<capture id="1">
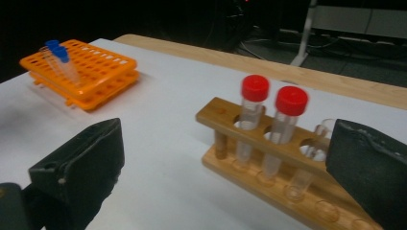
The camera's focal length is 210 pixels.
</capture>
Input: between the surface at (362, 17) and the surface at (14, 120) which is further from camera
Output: the surface at (362, 17)
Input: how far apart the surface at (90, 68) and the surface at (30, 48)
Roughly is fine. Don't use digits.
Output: eighty-eight centimetres
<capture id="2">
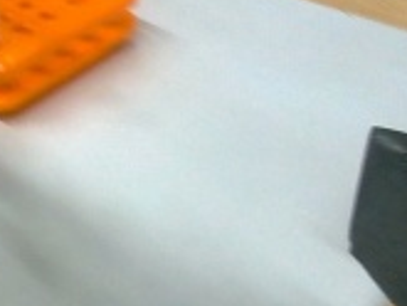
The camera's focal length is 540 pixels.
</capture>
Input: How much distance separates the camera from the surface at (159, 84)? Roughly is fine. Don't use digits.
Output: thirty-five centimetres
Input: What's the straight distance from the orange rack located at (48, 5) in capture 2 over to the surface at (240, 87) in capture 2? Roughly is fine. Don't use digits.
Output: thirteen centimetres
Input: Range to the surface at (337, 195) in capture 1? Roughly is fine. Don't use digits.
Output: twenty centimetres
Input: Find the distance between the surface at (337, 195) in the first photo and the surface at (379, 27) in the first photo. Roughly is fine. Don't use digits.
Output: one hundred fifty-seven centimetres
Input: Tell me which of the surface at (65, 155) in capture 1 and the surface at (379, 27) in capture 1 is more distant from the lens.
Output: the surface at (379, 27) in capture 1
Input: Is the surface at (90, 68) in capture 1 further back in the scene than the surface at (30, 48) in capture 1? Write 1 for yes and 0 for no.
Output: 0
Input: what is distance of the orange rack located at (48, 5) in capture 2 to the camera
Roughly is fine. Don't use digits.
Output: thirty-three centimetres
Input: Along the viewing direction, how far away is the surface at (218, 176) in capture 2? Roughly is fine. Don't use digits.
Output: thirty centimetres
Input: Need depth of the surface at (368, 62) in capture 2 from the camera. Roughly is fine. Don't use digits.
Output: thirty-seven centimetres
